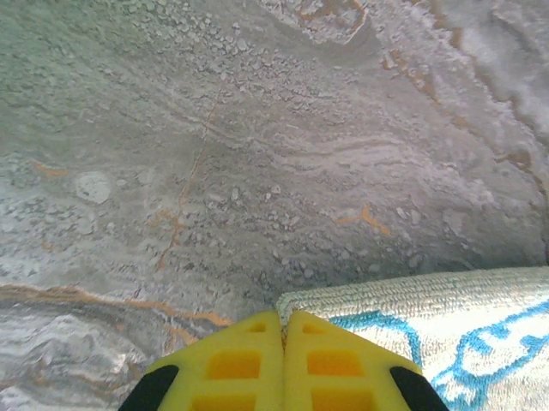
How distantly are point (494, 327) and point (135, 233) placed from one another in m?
0.130

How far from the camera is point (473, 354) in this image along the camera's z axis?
0.124m

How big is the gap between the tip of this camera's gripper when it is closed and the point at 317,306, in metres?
0.018

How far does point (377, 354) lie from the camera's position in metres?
0.067

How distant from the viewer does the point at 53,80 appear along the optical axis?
10.0 centimetres

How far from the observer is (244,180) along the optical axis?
112 millimetres

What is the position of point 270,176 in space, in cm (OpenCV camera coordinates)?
(-0.3, -1.0, 11.3)

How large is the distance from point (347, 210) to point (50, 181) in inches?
3.82

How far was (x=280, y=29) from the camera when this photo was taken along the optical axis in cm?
10.6

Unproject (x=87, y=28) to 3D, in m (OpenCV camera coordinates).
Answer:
(-0.057, -0.053, 0.099)

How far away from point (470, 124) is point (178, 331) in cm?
12.7

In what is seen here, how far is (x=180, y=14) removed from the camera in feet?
0.334

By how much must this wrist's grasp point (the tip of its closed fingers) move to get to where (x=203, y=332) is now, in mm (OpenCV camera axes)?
(-28, 10, 25)

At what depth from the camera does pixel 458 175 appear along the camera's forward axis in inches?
4.81

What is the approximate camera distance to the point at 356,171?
0.117 meters

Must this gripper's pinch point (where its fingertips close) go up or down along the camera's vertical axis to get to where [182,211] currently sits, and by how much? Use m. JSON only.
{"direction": "up", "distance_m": 0.033}

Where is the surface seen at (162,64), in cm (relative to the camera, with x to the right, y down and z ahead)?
(-3.6, -4.4, 10.3)

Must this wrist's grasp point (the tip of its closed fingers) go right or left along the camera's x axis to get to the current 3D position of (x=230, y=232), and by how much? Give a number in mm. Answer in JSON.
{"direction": "left", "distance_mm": 18}

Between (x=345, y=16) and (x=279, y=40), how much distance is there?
0.023 metres

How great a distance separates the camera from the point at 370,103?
0.114m

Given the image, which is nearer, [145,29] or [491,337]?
[145,29]

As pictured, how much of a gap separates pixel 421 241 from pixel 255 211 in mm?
63
